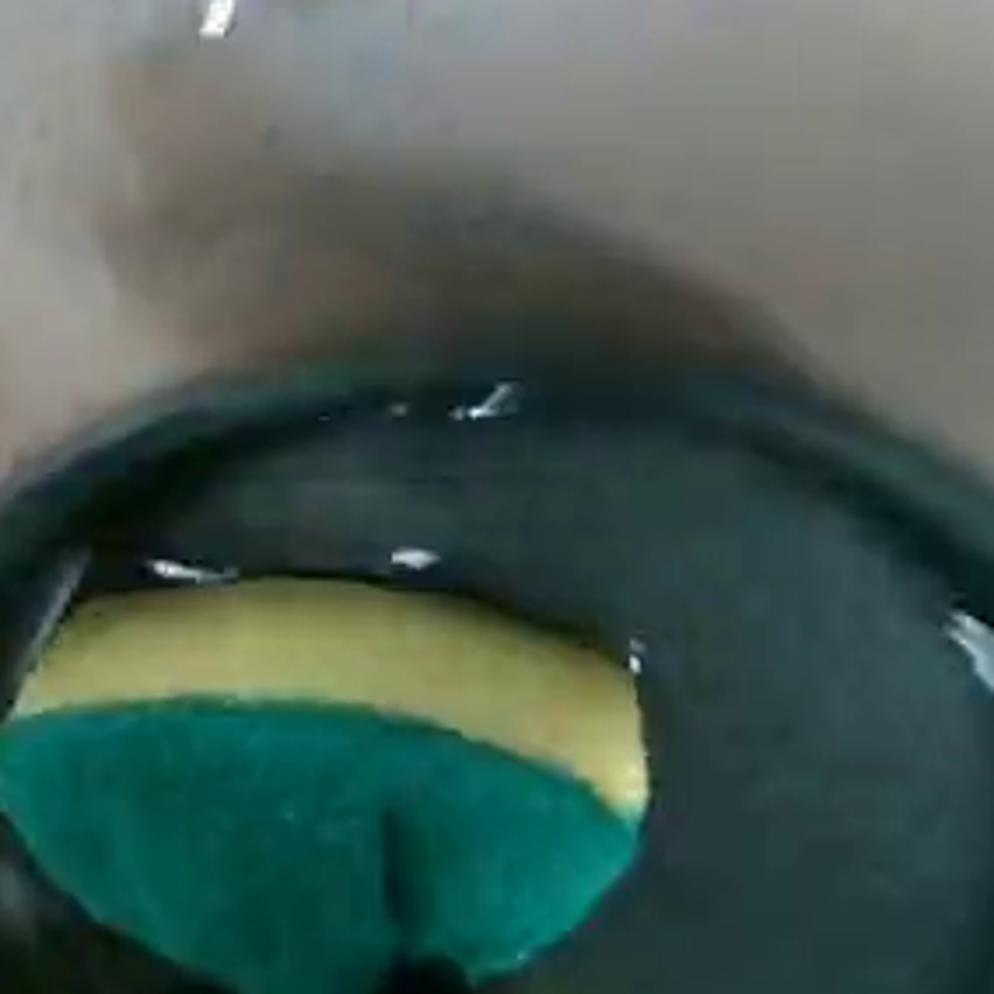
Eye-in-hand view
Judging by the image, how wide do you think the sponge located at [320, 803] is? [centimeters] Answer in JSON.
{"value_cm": 6.4}
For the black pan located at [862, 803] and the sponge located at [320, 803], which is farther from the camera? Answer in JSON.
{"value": "black pan"}
